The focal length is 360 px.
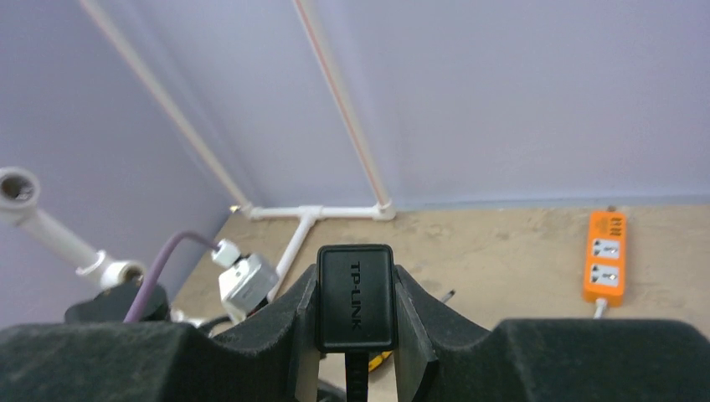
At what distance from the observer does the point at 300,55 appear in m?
0.636

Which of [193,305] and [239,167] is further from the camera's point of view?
[239,167]

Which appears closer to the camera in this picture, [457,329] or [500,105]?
[457,329]

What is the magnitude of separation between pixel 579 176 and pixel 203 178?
2.834ft

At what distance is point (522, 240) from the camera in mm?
642

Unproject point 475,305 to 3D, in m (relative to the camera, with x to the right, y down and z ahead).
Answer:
(0.184, 0.160, 0.586)

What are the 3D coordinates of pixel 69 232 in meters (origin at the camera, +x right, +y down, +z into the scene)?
(-0.329, 0.029, 0.403)

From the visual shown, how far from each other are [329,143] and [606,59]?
492 mm

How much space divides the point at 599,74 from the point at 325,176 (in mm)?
545

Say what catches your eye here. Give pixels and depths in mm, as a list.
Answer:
- black plug [355,310]: 115 mm
- orange power strip [604,266]: 529 mm

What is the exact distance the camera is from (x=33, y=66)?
0.626 m

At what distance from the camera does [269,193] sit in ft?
3.088

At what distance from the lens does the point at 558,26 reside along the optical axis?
1.629ft

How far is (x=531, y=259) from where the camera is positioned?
611mm

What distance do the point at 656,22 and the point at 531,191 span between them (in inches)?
12.89

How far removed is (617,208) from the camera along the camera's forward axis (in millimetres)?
629

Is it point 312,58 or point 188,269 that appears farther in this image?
point 188,269

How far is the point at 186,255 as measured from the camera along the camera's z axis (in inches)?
34.54
